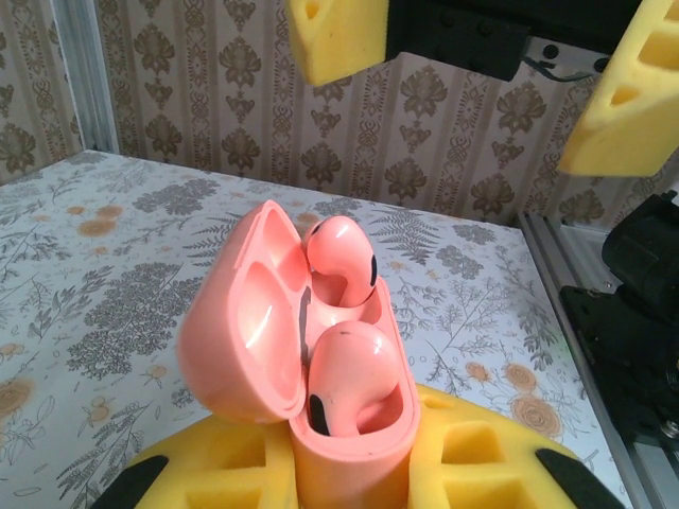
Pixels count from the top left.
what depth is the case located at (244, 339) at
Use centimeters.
5.8cm.
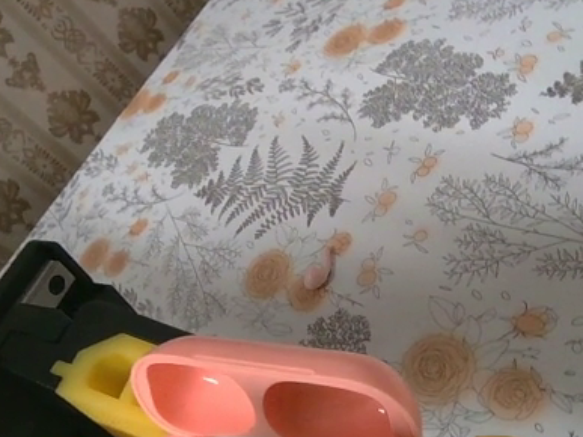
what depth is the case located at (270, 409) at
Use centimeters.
10.7cm.
